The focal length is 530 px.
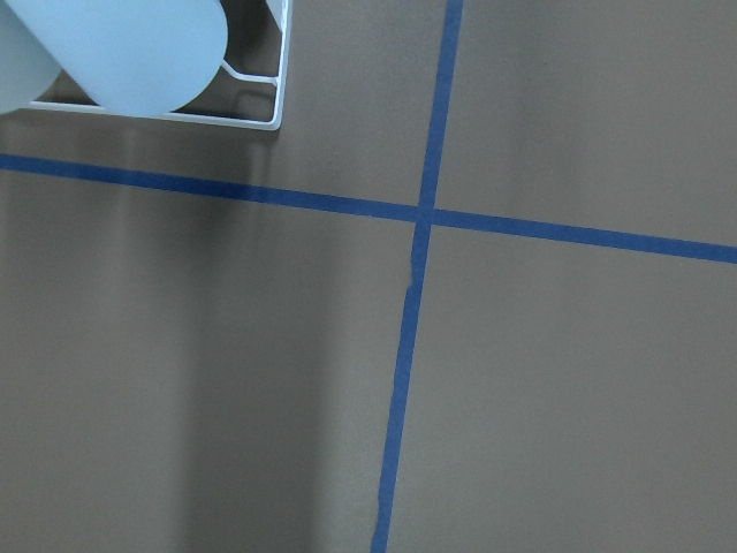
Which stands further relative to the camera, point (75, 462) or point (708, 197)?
point (75, 462)

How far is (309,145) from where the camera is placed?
328mm

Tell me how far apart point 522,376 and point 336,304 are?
0.122 meters

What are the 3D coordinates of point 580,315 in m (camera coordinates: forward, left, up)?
(0.325, -0.129, -0.025)

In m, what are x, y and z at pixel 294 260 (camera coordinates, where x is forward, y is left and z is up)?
(0.331, 0.047, 0.009)

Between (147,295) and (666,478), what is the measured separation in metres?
0.341

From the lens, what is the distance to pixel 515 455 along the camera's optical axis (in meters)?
0.329

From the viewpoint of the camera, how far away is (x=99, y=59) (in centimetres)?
20.7

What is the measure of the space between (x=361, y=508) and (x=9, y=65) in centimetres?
30.0

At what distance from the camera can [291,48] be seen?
0.326 meters

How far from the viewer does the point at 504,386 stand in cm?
32.8

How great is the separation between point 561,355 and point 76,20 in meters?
0.296

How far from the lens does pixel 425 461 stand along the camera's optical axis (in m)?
0.332

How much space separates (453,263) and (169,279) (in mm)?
177

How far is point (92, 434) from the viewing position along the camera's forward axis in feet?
1.114

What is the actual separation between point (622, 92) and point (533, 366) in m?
0.174

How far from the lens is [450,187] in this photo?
0.325m

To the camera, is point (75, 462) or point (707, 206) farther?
point (75, 462)

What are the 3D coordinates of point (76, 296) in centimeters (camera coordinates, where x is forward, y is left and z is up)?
(33.7, 18.6, -1.4)

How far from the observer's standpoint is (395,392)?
0.331 m
